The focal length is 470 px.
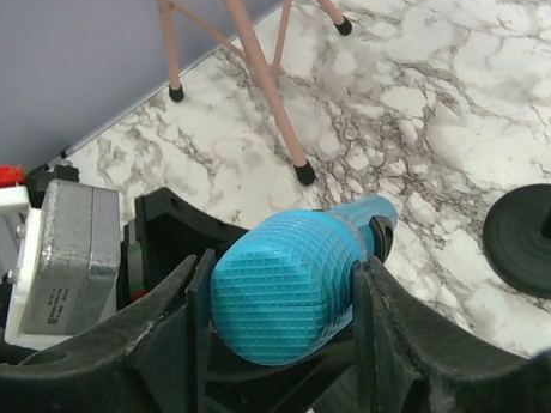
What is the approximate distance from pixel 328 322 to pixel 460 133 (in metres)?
0.43

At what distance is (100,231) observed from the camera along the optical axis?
16.2cm

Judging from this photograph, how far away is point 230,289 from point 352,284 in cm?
3.6

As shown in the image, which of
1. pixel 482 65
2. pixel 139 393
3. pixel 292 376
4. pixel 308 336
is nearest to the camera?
pixel 139 393

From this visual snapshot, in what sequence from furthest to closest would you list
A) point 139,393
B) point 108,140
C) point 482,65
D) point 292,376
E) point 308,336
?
point 108,140 > point 482,65 > point 292,376 > point 308,336 > point 139,393

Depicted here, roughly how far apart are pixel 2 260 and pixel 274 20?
0.48 metres

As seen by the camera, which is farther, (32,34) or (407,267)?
(32,34)

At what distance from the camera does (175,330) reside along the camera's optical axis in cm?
9.7

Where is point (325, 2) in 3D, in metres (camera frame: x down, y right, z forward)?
(-0.248, 0.061, 0.567)

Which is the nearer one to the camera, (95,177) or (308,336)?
(308,336)

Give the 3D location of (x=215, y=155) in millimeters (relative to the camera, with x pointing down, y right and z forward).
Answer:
(-63, -73, 584)

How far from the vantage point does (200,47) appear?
0.71 m

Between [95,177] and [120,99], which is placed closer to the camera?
[95,177]

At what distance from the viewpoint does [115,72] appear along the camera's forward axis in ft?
2.20

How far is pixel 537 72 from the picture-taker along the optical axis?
510 millimetres

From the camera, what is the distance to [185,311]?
0.346 ft

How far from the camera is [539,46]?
0.53 metres

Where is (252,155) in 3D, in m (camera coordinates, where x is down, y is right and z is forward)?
(-0.062, -0.027, 0.568)

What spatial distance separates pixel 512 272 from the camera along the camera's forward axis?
0.40 meters

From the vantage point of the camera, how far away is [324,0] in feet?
1.84

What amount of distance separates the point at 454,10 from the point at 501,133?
20.5 cm

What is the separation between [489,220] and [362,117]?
19.3 cm
